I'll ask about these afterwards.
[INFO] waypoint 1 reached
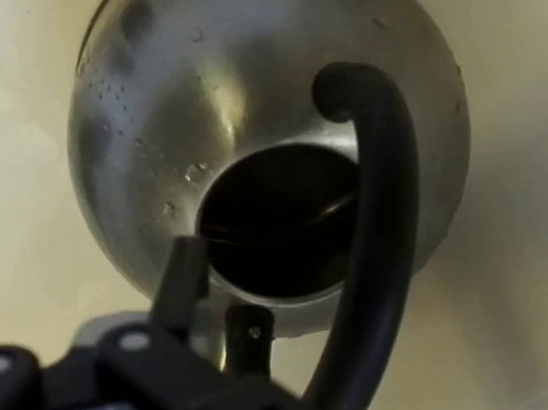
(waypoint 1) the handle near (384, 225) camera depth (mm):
216
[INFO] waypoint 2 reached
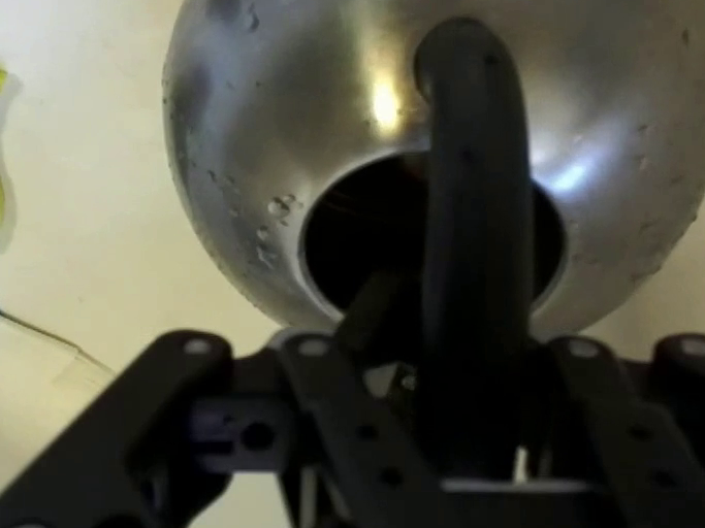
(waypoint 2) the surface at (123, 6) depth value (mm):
305
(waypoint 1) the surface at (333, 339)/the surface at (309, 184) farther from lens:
surface at (309, 184)
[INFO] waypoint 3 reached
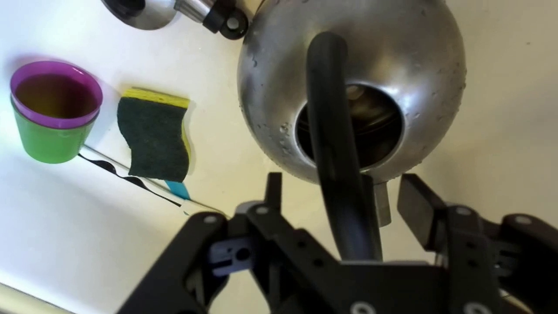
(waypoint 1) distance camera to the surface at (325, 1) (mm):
301
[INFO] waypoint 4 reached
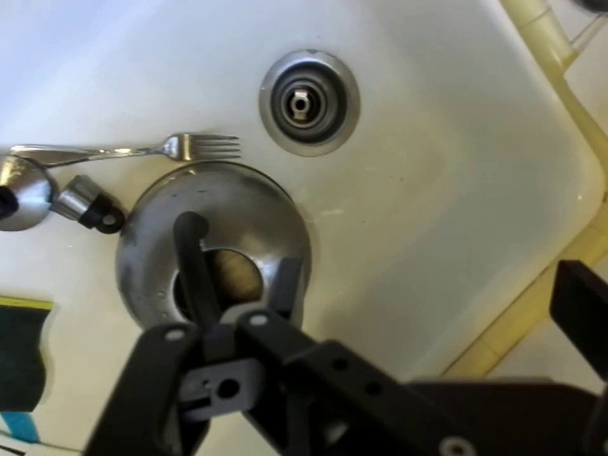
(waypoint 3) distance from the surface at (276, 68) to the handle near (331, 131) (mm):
93
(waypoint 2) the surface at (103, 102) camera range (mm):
337
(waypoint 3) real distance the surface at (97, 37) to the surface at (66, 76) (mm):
64
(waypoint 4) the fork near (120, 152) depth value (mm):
476
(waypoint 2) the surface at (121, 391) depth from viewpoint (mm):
109
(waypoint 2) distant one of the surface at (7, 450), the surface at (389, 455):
surface at (7, 450)
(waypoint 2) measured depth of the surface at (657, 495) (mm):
90
